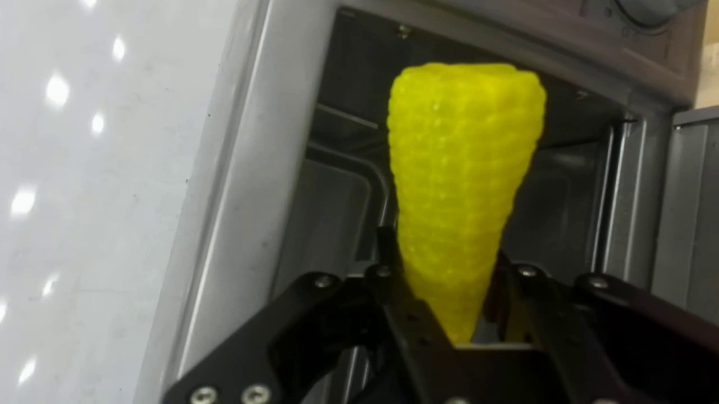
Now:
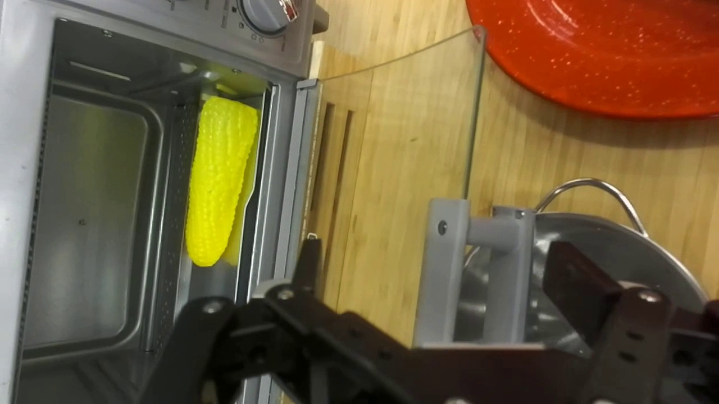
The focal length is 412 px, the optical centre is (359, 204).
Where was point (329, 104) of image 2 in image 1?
out of view
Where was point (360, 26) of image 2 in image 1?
out of view
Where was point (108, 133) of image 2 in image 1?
[331, 198]
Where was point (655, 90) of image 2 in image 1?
out of view
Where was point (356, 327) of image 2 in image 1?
on the gripper
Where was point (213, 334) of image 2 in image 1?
on the gripper
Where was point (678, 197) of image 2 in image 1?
out of view
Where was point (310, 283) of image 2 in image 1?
on the gripper
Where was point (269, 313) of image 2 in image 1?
on the gripper
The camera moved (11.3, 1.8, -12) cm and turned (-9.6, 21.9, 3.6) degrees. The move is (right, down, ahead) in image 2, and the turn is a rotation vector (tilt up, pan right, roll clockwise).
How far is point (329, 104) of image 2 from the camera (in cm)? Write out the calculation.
Match in image 1: out of view, so can't triangulate
Depth: about 35.9 cm
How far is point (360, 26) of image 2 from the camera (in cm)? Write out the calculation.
Match in image 1: out of view, so can't triangulate
Depth: about 37.4 cm
